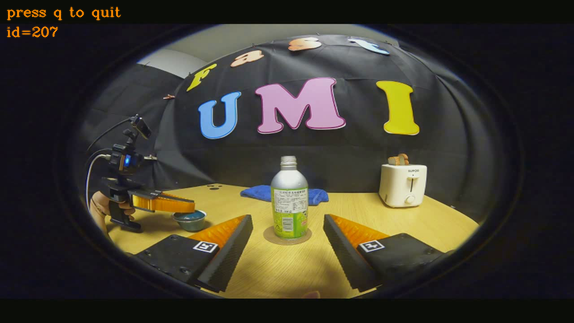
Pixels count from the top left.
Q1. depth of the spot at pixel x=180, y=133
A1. 625 mm

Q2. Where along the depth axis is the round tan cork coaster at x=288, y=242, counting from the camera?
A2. 254 mm

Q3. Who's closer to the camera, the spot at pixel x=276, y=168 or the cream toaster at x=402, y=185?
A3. The cream toaster at x=402, y=185

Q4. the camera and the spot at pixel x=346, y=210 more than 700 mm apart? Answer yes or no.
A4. No

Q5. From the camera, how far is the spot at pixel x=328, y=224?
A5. 132 mm

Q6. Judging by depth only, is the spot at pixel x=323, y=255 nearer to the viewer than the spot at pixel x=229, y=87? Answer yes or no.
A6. Yes

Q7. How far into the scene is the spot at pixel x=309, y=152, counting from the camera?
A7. 561 mm

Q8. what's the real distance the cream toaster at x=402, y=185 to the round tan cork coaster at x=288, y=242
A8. 339 mm

